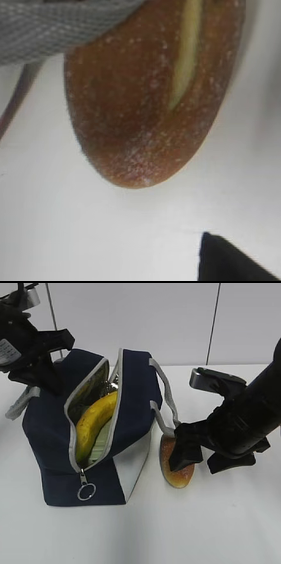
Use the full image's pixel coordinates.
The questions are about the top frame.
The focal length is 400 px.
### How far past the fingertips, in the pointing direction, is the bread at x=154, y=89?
0.036 metres

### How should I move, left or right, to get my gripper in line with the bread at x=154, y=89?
right

